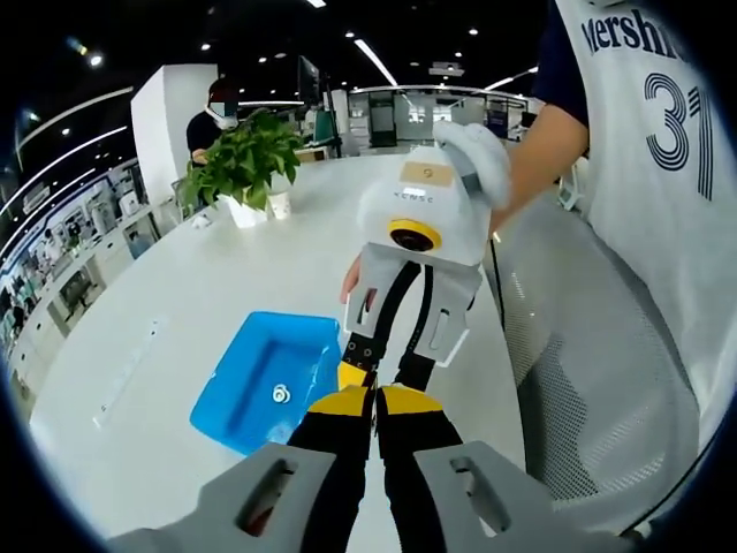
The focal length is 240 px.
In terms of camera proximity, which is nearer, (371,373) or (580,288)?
(371,373)

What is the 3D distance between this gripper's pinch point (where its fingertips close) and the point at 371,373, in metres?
0.04

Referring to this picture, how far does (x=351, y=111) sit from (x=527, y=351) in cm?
641.0

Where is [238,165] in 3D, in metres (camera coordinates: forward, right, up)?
(0.510, -0.345, 0.291)

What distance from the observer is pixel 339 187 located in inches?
36.51

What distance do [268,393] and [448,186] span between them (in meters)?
0.27

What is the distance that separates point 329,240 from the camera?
53.8 centimetres

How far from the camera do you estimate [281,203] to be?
0.66m

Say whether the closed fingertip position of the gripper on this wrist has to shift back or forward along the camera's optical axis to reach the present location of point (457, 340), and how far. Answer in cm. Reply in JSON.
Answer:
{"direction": "forward", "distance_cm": 2.9}

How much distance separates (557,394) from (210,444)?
0.39 m

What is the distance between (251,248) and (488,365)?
1.831ft

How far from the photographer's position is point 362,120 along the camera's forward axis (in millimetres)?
5125

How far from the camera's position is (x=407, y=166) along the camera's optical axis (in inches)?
4.47

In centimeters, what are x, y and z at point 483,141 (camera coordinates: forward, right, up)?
(10.3, 5.7, 7.1)

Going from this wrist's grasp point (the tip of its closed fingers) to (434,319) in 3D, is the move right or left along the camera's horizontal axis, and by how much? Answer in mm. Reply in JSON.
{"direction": "right", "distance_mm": 36}

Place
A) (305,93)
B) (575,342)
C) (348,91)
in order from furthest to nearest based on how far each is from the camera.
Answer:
(348,91) → (305,93) → (575,342)

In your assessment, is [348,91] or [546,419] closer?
[546,419]

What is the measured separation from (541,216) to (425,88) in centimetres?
613.0

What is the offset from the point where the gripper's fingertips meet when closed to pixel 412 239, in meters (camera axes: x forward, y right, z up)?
(0.005, 0.016, 0.078)

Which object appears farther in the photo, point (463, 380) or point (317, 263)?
point (317, 263)

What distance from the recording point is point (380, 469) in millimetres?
172

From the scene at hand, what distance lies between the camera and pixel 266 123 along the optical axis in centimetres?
53.7

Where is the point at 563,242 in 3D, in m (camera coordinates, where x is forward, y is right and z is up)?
(0.258, 0.263, 0.050)

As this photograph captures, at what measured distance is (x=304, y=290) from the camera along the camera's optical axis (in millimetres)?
395

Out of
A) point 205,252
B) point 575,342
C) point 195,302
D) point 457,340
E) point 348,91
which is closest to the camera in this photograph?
point 457,340

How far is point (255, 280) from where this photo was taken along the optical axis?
43.1cm

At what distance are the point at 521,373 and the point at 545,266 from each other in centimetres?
15.5
